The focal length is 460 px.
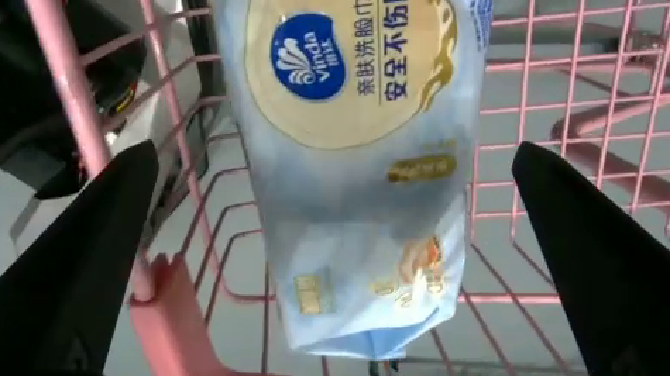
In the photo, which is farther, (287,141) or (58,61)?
(287,141)

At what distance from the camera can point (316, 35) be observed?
5.34 inches

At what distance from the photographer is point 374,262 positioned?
0.540 feet

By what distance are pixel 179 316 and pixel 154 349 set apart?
1.4cm

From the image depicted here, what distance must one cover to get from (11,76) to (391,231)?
0.748 m

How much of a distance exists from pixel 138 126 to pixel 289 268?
64.1cm

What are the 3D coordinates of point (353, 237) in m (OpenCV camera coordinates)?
(0.006, 0.017, 0.162)

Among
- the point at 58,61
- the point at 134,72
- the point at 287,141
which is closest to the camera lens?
the point at 58,61

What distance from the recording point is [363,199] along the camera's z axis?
155mm

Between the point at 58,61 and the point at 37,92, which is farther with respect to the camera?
the point at 37,92

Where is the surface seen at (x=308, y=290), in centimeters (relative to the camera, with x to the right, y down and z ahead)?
(-1.0, 3.7, 16.7)

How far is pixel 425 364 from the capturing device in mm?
1284

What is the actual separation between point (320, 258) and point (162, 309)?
5.7 centimetres

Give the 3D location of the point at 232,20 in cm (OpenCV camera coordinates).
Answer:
(-3.2, -5.1, 13.7)

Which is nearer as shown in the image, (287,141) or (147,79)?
(287,141)

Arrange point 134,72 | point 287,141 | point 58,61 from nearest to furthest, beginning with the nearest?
point 58,61, point 287,141, point 134,72

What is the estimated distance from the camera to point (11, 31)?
2.064ft

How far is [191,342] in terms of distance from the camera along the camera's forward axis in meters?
0.177

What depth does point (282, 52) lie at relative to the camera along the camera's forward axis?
13.9 centimetres

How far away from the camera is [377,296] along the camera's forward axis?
16.9 centimetres

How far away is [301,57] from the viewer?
139 mm

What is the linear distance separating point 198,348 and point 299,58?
0.121 metres

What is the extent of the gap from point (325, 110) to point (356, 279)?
0.201ft
